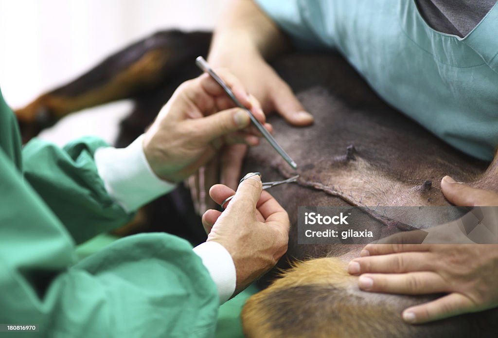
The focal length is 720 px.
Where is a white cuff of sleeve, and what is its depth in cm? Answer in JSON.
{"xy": [129, 175], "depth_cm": 76.1}
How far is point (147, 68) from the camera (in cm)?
98.8
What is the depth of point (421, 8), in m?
0.65
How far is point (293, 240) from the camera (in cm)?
60.9
